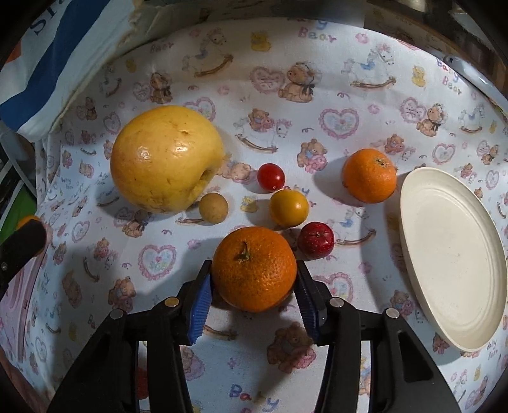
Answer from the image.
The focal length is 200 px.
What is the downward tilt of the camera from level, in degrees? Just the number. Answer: 51
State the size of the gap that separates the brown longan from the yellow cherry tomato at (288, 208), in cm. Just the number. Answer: 3
